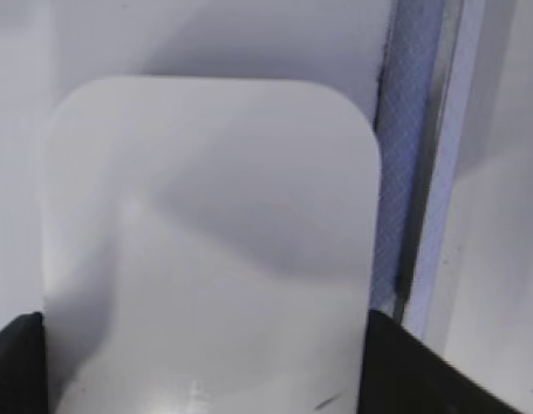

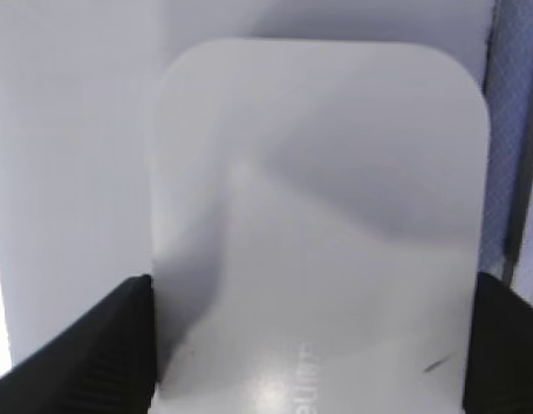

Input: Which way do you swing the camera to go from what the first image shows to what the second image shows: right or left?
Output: Left.
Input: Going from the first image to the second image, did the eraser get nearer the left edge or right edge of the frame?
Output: Right edge.
